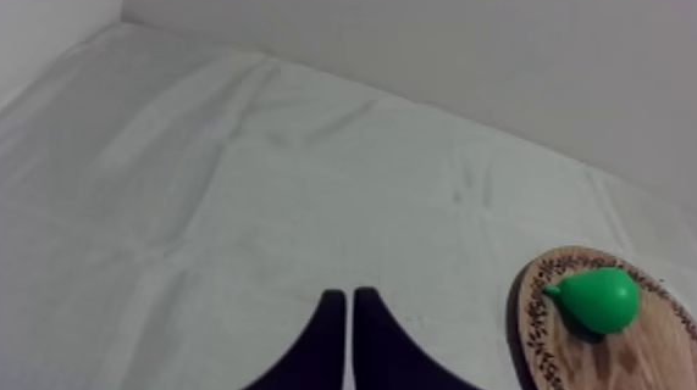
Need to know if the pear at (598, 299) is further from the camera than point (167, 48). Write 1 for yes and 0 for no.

0

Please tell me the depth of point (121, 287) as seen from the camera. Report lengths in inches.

About 12.1 in.

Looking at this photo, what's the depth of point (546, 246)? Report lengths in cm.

I'd estimate 47.9 cm.

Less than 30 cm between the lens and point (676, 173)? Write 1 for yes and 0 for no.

0

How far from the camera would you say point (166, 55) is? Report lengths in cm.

That's 58.7 cm.

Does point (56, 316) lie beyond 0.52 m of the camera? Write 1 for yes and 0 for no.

0

